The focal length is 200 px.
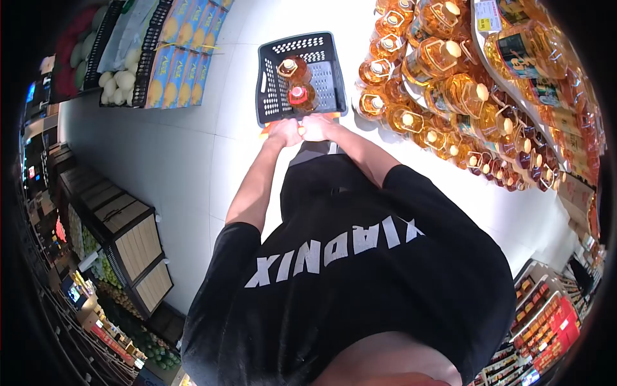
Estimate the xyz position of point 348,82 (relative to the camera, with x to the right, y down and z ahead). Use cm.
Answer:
(23.6, -75.4, 110.2)

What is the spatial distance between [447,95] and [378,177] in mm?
523

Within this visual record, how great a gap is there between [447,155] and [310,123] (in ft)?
3.193

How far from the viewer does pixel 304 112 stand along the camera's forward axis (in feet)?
3.822

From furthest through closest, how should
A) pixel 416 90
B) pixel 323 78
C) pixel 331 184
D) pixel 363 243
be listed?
pixel 323 78, pixel 416 90, pixel 331 184, pixel 363 243

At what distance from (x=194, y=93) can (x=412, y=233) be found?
5.459 ft

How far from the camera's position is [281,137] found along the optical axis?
50.3 cm

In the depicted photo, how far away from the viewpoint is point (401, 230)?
0.746ft

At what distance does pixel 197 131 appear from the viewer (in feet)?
4.489

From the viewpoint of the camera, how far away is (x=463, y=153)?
0.972 m

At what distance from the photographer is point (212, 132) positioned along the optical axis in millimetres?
1421

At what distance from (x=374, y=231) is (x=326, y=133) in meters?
0.325

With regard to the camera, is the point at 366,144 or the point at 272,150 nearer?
the point at 366,144

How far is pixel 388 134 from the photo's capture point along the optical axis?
1.277m

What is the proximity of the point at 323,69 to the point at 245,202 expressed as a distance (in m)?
1.133

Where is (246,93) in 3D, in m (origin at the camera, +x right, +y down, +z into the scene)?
(-0.520, -0.840, 1.339)

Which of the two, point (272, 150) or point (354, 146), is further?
point (272, 150)

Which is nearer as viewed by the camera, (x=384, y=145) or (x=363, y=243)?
(x=363, y=243)

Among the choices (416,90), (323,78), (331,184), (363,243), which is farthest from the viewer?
(323,78)

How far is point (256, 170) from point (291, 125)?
0.198 m

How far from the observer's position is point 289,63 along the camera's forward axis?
32.15 inches

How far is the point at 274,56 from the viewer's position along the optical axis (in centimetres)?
83.7

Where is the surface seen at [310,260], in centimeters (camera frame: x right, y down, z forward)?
(-0.1, 7.4, 23.3)
